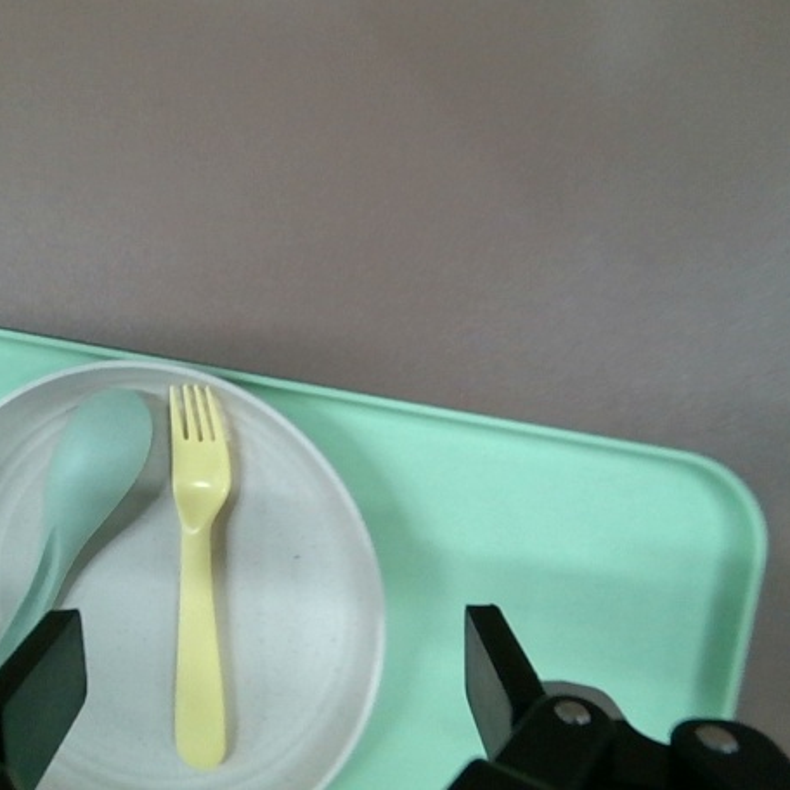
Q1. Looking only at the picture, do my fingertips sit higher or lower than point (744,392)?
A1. Lower

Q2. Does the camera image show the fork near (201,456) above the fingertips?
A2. Yes

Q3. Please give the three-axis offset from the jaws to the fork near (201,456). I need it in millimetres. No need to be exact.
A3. Left by 36 millimetres, then up by 15 millimetres, then forward by 112 millimetres

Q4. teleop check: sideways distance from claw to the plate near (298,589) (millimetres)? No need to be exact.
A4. Right by 3 millimetres

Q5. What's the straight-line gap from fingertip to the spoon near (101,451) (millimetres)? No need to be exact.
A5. 125 millimetres

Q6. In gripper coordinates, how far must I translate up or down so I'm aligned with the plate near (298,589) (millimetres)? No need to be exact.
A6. Down by 40 millimetres

